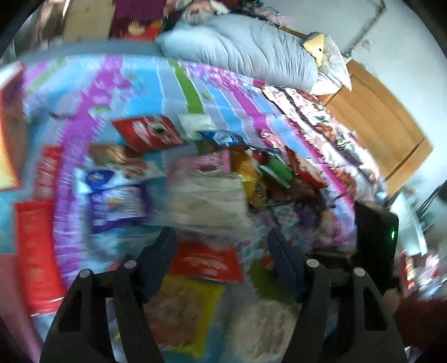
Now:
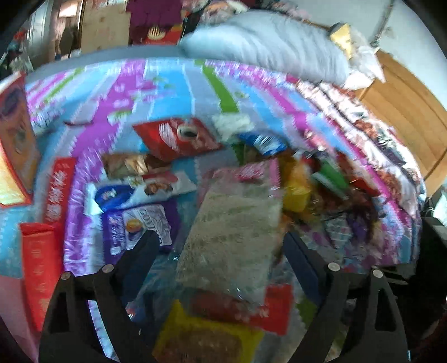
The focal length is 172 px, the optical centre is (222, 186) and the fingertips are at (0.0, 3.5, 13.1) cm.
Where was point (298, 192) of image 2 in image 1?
[245, 180]
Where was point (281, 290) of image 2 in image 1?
[227, 251]
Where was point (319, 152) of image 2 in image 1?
[272, 149]
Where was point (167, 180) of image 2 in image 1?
[140, 167]
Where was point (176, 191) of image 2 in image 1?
[147, 176]
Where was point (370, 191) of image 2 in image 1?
[316, 184]
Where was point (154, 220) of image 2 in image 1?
[130, 198]
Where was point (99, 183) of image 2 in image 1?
[84, 168]
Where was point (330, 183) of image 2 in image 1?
[275, 174]
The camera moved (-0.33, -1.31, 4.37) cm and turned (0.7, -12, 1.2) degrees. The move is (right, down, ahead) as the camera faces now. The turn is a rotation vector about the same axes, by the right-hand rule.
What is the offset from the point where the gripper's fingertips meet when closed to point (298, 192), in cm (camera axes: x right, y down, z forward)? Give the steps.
Match in image 1: (245, 180)
Lens distortion: too large to triangulate
Estimated depth ≈ 16.7 cm
Right of the camera ≈ 7.9 cm
Down from the camera ≈ 0.7 cm
From the fingertips = (right, down, depth) - fingertips = (7.9, 0.7, 16.7) - (0.0, 3.5, 13.1) = (7.9, -2.8, 3.6) cm
Between the fingers? no
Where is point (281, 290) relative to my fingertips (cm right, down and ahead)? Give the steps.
Match in image 1: (227, 251)
Lens distortion: too large to triangulate
Estimated depth ≈ 12.4 cm
Right of the camera ≈ 5.2 cm
Down from the camera ≈ 9.1 cm
From the fingertips = (right, down, depth) - fingertips = (5.2, 9.1, 12.4) - (0.0, 3.5, 13.1) = (5.2, 5.6, -0.7) cm
Between the fingers? no
